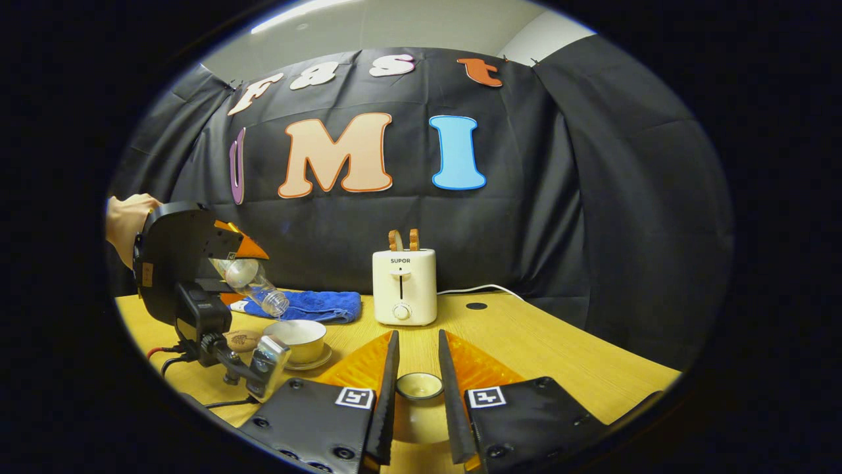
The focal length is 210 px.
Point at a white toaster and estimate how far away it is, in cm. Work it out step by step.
Position in the image: (403, 287)
Edge pixels: (372, 288), (436, 286)
Span in the image = √((436 − 372)² + (288 − 286)²) = 64 px
True span ≈ 12.5 cm
Distance from the camera = focal length × true span / span in the image = 210 × 12.5 / 64 = 41.0 cm
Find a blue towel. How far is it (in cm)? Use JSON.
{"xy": [316, 306], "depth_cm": 41.2}
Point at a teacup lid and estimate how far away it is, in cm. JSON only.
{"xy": [419, 387], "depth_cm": 9.0}
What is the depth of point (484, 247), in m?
0.602
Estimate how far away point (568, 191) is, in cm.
55.0
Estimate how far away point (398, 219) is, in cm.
60.0
